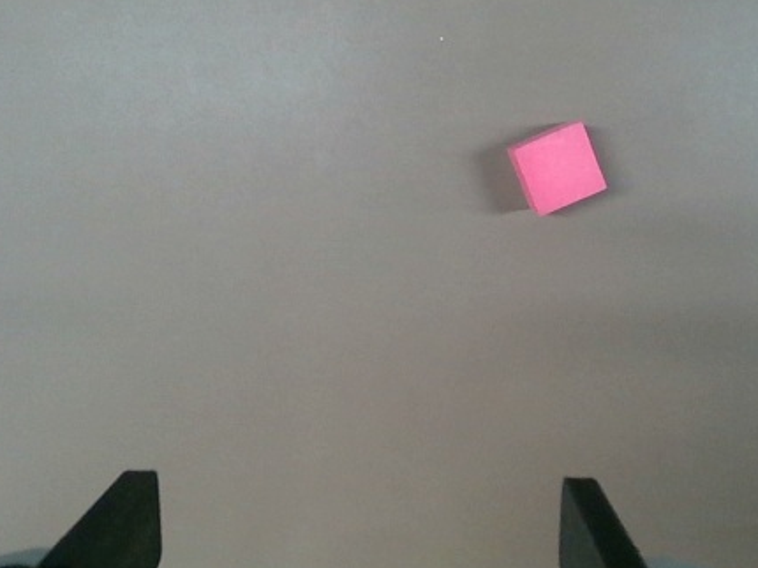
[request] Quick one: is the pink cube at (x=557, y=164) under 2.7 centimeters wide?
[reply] No.
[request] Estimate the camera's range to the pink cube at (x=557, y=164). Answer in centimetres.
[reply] 55.7
